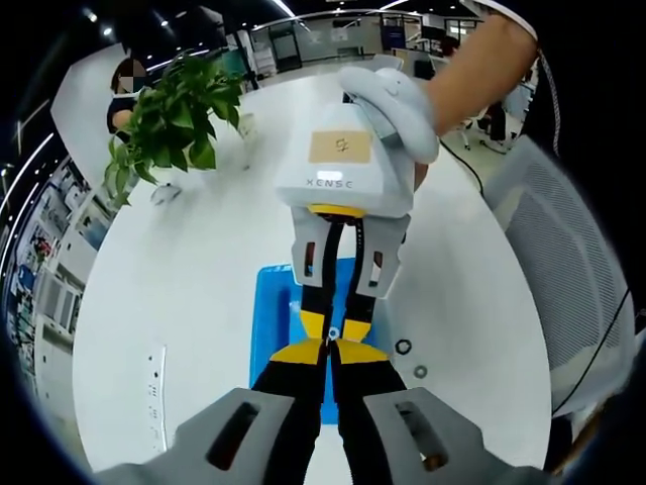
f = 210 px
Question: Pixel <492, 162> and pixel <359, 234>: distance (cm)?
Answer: 213.8

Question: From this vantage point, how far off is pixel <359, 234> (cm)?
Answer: 15.0

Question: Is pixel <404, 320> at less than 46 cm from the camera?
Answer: yes

